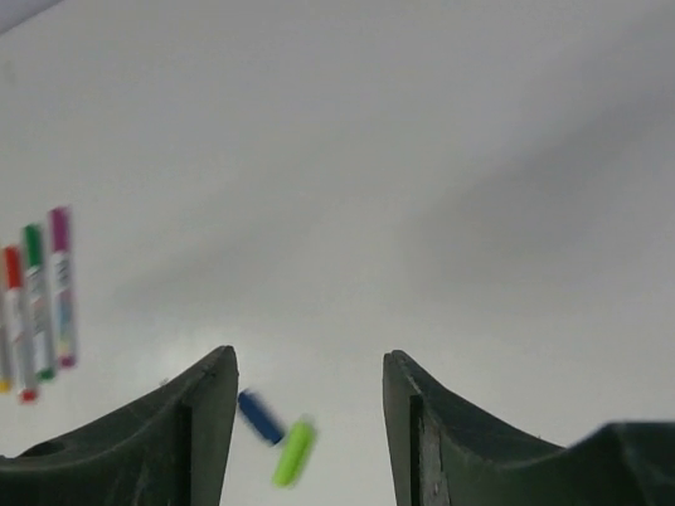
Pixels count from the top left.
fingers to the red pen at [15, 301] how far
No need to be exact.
386 mm.
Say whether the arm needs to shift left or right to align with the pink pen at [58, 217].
Left.
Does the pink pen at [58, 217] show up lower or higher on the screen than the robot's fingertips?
Higher.
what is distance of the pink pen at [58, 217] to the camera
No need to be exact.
435 mm.
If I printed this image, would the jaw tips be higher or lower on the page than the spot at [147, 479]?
Higher.
